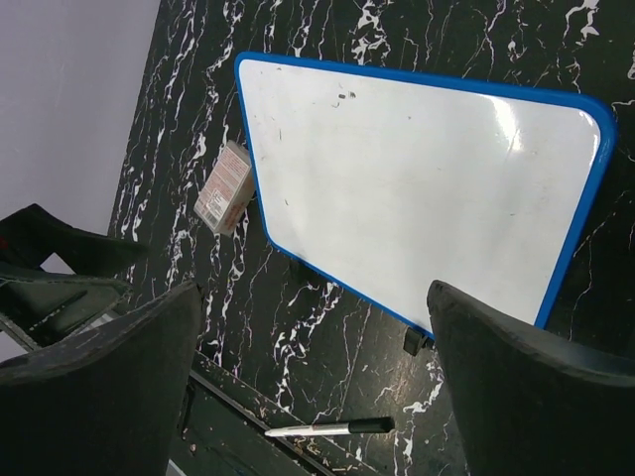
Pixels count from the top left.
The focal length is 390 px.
front-most of point (361,377), point (8,192):
Point (361,377)
camera depth of point (453,192):
25.0 cm
measured distance point (614,63) to point (453,192):
18.3 cm
